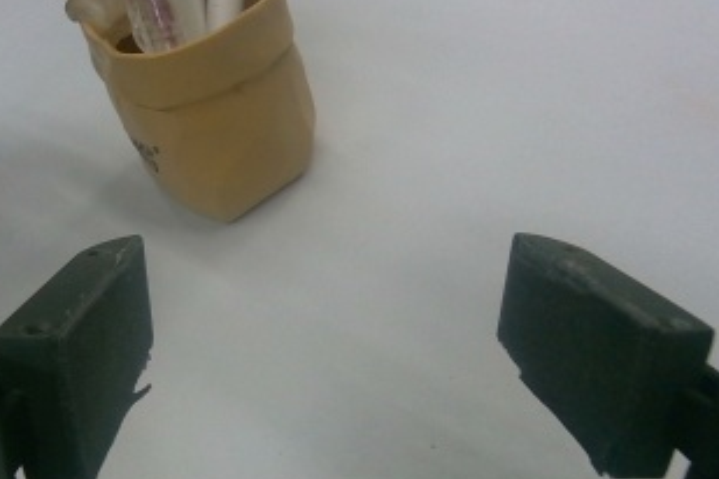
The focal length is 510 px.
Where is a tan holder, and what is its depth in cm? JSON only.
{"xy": [210, 98], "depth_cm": 16.1}
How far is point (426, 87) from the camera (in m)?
0.232
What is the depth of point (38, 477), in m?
0.072
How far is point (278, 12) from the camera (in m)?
0.156
